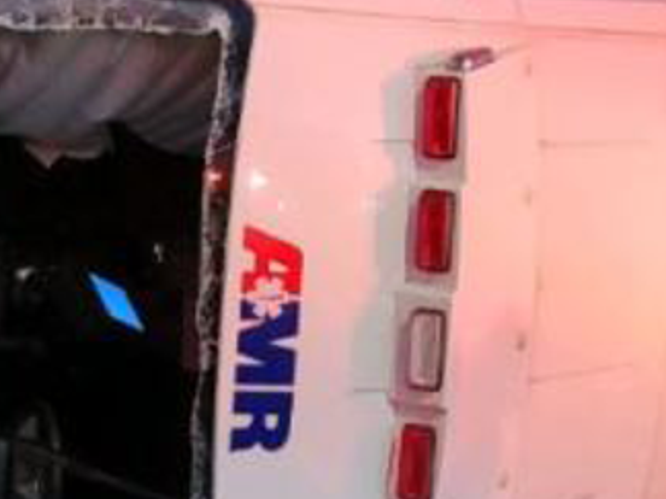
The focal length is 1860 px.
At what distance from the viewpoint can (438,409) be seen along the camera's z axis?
4162 mm

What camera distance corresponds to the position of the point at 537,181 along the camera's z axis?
4.28m

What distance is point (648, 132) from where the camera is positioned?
4.63m

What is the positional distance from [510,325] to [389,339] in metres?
0.29

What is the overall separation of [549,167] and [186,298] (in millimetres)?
1159

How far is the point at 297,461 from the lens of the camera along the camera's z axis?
4103mm

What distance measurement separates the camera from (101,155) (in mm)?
5187

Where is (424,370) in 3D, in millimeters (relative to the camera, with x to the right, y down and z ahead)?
(200, 268, 4154)

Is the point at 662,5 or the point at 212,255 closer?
the point at 212,255

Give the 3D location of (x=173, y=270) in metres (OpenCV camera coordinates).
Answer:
(-0.46, 0.06, 5.32)

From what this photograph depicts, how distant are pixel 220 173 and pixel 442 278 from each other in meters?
0.56

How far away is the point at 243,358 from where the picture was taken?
3993mm

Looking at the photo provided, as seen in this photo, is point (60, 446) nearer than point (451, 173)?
No

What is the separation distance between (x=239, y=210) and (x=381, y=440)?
641mm

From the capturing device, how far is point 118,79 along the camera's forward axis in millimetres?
4317

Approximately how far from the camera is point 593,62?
4505mm

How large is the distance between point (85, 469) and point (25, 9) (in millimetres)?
1367

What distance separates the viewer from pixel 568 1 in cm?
455

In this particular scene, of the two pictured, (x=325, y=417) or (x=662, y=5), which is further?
(x=662, y=5)

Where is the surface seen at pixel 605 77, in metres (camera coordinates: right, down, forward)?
(0.65, -0.41, 4.53)

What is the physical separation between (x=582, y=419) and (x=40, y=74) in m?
1.53
